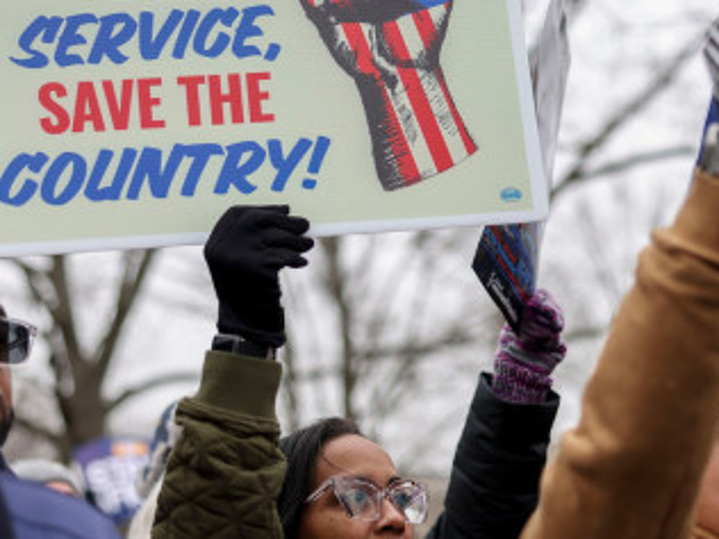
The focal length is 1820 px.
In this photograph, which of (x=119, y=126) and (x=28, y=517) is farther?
(x=119, y=126)

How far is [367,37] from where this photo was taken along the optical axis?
159 inches

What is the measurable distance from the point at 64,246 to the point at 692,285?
184cm

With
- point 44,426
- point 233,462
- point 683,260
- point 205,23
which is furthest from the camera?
point 44,426

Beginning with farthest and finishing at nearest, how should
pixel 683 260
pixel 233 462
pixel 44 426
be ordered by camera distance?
pixel 44 426, pixel 233 462, pixel 683 260

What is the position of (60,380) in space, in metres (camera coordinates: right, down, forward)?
(-3.30, 1.23, 20.17)

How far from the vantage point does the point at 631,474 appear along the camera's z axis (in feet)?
7.74

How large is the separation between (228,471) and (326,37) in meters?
1.12

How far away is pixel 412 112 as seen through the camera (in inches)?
156

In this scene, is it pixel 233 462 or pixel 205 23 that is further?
pixel 205 23

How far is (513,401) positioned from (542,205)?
794 mm

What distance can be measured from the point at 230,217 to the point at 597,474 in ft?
4.90

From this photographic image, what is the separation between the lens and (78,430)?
1914 centimetres

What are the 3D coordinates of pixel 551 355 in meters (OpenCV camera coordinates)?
(0.47, 0.21, 4.48)

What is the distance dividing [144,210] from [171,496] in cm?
72

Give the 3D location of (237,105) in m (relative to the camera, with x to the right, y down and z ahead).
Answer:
(-0.26, -0.35, 3.94)

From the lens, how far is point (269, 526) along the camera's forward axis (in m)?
3.41

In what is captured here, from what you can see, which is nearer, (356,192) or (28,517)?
(28,517)

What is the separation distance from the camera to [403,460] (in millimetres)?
25071

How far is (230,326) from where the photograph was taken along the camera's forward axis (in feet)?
11.6

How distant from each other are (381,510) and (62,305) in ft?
52.7

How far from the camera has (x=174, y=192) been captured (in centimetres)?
386

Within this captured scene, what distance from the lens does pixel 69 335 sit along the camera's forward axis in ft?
65.0
